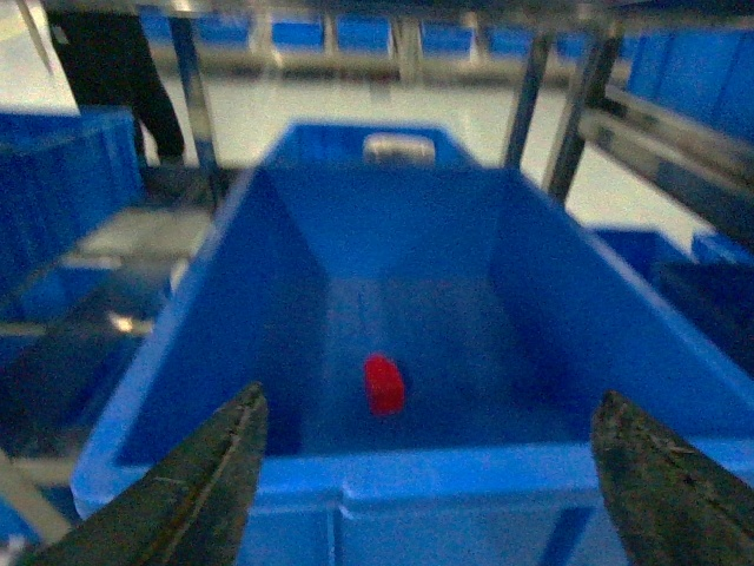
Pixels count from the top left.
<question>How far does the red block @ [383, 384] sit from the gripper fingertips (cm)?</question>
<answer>35.4 cm</answer>
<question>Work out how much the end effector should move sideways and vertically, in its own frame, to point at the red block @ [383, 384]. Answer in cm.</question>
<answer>1.2 cm to the left, then 23.0 cm down</answer>
